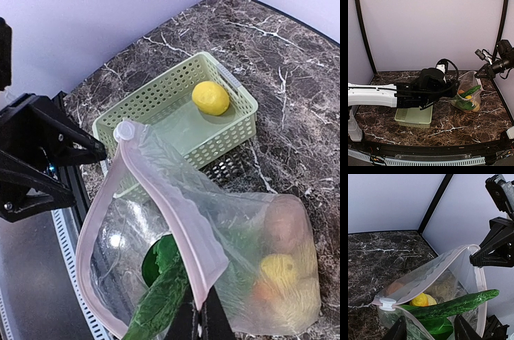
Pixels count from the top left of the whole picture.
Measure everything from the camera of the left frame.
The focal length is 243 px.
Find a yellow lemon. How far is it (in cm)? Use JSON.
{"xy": [211, 97], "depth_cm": 45.7}
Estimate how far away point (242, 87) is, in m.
0.405
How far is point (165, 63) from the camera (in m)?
0.621
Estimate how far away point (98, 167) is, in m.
0.546
